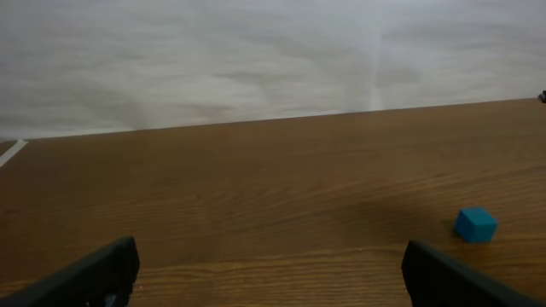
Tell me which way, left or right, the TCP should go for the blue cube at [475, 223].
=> Right.
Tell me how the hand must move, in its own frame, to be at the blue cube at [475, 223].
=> Right: 21.3 centimetres, down: 12.4 centimetres, forward: 17.3 centimetres.
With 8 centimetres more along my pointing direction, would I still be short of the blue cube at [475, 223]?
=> Yes.
